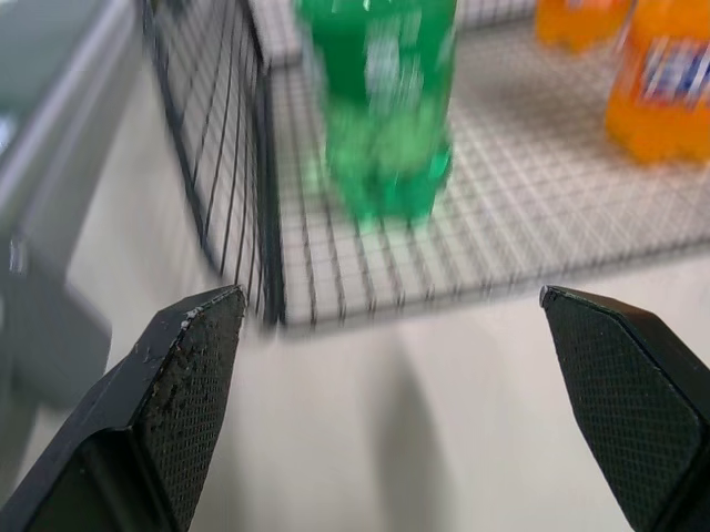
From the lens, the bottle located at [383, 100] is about 16.1 cm away.
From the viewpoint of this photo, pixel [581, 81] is 27.1 cm away.
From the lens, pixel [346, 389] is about 15.6 cm away.
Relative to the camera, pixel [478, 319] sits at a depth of 16.9 cm.
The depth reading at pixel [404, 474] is 13.5 cm.
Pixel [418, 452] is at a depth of 13.9 cm.
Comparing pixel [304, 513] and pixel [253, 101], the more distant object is pixel [253, 101].
